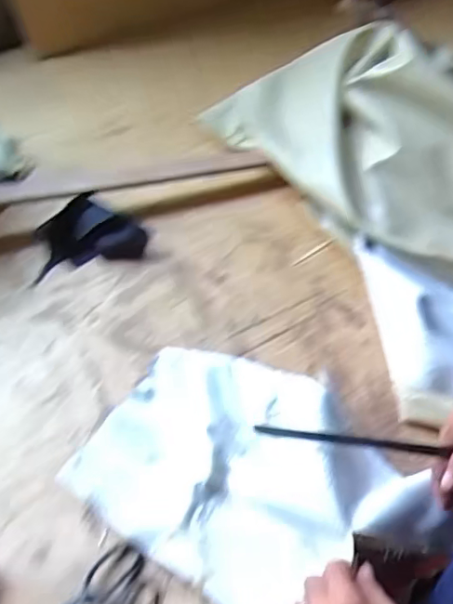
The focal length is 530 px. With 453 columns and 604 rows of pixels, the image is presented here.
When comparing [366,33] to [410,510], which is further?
[366,33]

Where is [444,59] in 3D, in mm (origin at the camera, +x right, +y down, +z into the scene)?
(297, -327, 745)

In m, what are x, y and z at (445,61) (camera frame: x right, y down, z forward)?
(0.298, -0.324, 0.745)

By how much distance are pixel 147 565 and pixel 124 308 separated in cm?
33.2

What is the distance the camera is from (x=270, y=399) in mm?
564

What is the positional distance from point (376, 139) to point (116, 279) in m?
0.396

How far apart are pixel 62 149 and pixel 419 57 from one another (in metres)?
0.570

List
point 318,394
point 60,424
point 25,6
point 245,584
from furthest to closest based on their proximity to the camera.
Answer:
1. point 25,6
2. point 60,424
3. point 318,394
4. point 245,584

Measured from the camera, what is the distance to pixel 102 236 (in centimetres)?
76.9

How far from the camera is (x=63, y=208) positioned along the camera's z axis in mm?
795

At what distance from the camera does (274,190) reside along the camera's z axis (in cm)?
86.5

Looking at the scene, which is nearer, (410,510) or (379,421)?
(410,510)

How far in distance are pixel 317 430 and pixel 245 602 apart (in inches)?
6.96

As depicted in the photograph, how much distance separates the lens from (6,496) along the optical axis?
1.834 ft

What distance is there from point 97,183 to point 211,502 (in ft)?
1.611

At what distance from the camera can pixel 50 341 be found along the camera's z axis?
2.253ft

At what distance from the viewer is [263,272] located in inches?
29.00

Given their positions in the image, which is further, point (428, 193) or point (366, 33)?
point (366, 33)

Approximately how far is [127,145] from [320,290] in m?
0.419

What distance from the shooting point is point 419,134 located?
2.313 feet

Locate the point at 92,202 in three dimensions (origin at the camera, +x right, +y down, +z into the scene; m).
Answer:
(-0.193, -0.142, 0.796)

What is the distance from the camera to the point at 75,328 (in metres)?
0.695

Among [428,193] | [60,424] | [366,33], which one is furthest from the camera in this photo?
[366,33]
